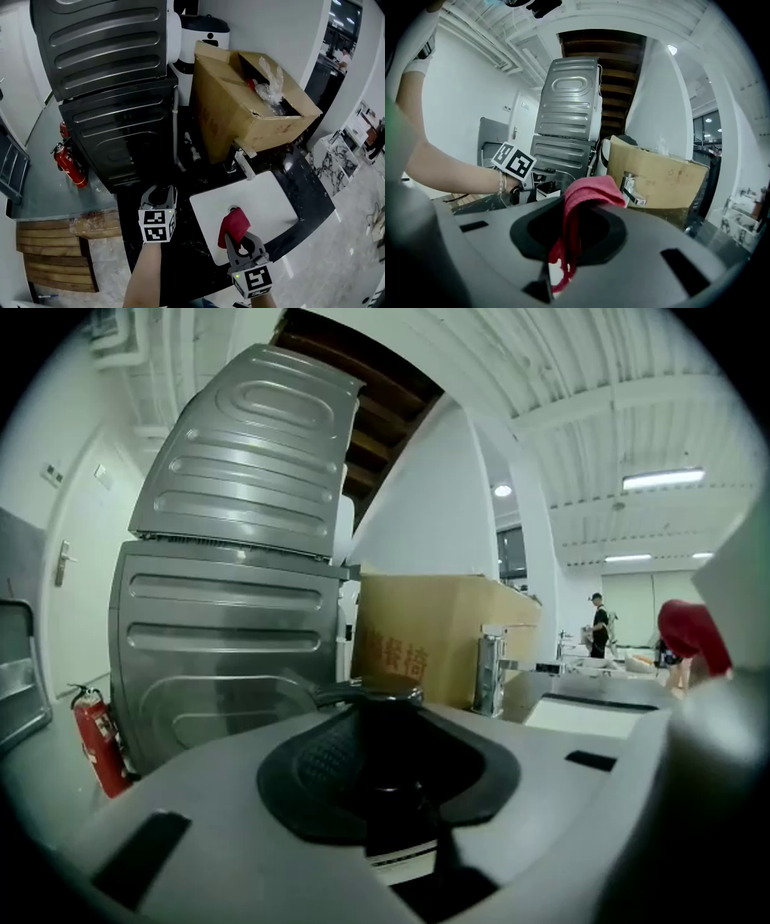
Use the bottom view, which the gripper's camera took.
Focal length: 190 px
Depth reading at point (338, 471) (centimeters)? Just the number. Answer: 42.9
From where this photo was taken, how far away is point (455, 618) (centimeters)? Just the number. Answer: 40.9
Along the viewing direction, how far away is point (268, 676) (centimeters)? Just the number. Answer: 34.7
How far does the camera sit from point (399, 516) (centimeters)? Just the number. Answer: 148.2
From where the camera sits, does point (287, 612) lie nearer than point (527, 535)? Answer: yep
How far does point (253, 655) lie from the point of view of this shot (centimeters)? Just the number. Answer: 33.0
